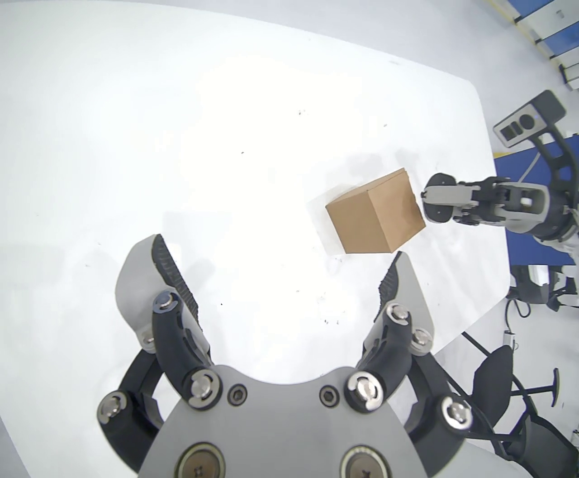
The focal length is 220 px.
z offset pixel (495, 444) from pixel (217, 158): 655 millimeters
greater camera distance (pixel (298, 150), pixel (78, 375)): Pixel (298, 150)
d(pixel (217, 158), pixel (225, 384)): 241 millimeters
